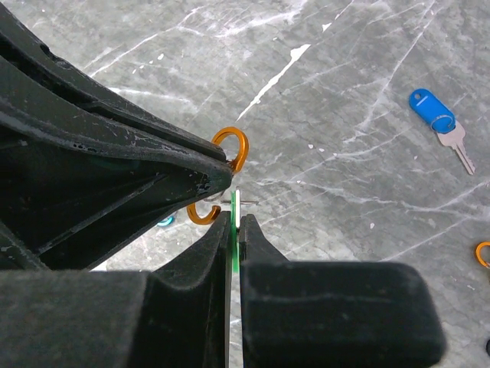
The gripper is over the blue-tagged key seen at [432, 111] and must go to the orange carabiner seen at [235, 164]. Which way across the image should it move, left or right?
left

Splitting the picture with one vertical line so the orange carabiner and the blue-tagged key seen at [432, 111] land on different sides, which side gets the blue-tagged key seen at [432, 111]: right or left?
right

